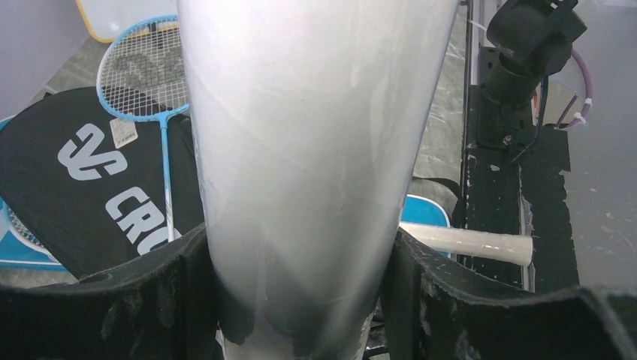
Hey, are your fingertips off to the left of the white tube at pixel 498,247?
yes
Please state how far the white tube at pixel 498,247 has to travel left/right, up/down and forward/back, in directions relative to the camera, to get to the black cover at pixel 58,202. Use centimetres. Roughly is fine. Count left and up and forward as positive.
(51, 4, 8)
